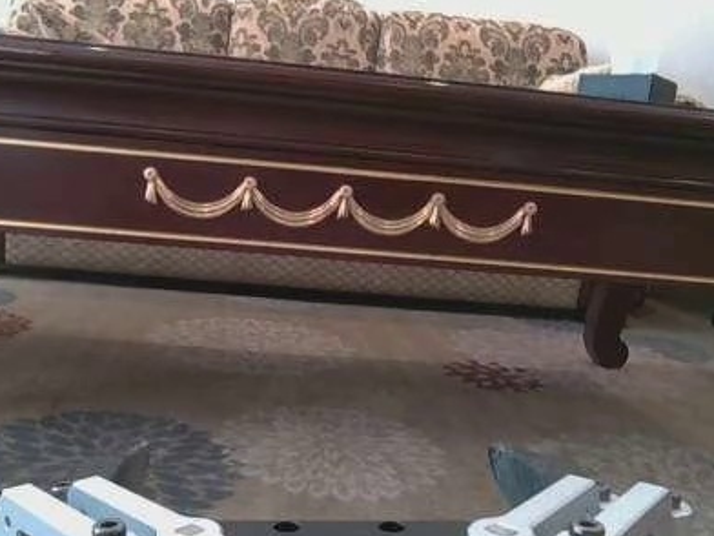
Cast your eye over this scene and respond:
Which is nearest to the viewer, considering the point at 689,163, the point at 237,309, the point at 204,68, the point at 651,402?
the point at 204,68

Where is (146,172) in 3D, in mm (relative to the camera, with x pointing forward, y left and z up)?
(781, 235, 107)

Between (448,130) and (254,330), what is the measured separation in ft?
3.13

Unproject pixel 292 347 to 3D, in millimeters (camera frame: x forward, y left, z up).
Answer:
(1548, 143, -173)

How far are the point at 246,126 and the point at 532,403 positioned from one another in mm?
825

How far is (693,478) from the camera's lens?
109.2 cm

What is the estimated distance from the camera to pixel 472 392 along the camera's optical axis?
4.490ft

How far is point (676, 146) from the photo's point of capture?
863 mm

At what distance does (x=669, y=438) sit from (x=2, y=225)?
3.610ft

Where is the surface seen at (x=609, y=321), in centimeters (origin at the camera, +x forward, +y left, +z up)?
(167.2, -56.7, -12.3)

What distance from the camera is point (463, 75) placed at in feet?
8.25

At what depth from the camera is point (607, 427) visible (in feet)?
4.17

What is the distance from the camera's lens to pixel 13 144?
0.75 m

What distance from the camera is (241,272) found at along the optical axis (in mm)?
1982

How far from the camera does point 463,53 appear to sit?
8.407ft

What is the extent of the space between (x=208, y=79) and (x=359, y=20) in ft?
6.33

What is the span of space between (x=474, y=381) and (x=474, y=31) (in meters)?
1.56

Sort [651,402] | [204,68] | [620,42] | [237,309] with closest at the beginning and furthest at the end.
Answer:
1. [204,68]
2. [651,402]
3. [237,309]
4. [620,42]

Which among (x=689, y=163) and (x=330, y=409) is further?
(x=330, y=409)

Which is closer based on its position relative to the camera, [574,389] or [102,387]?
[102,387]

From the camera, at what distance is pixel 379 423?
3.787 feet

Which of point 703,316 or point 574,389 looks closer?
point 574,389

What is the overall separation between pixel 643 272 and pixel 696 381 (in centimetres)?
87.7
